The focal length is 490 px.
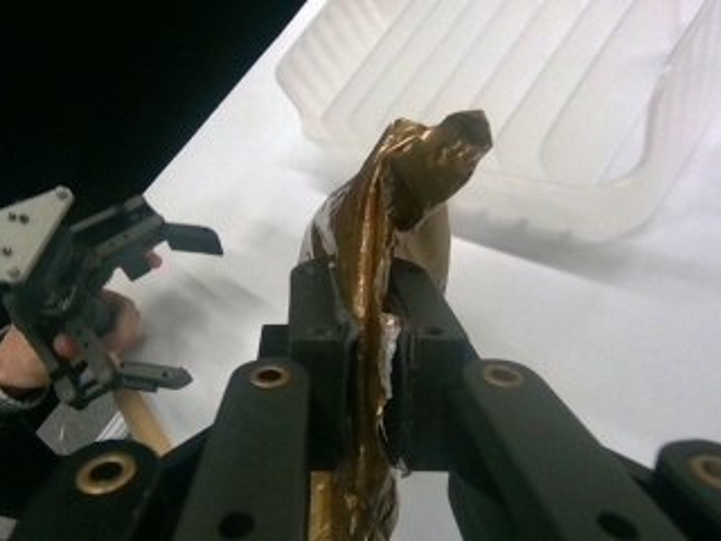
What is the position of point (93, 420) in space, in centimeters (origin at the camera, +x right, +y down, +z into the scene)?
(-22.3, 12.5, 38.7)

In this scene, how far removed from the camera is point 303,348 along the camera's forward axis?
77 mm

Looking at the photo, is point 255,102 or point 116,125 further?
point 116,125

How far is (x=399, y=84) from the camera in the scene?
0.319 m

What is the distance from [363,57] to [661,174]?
0.220 meters

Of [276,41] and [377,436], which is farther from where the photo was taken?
[276,41]

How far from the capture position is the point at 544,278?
258 millimetres

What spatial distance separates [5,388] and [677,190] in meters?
0.450

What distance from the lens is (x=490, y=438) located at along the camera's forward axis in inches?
2.44

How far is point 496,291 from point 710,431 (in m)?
0.105

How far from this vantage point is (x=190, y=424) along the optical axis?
32.3cm

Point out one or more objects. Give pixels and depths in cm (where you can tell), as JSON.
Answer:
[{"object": "tub", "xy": [532, 102], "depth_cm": 30.9}, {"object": "foil", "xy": [375, 280]}]

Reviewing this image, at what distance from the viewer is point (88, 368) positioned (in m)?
0.279

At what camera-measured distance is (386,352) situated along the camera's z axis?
84 mm

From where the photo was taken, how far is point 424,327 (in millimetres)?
81

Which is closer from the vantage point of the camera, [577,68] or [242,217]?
[577,68]

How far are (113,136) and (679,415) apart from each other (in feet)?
2.100

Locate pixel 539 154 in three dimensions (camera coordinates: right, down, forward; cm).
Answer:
(10.2, -6.7, 29.2)
